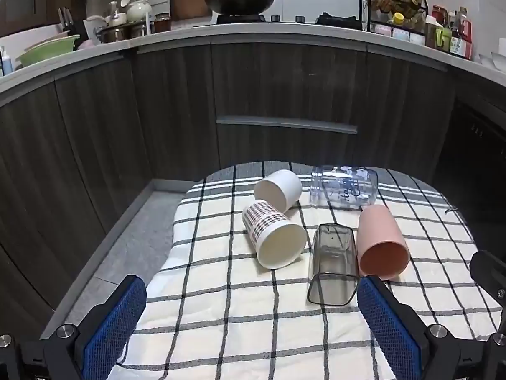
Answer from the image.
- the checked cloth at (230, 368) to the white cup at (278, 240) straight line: 7 inches
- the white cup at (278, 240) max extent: 4 inches
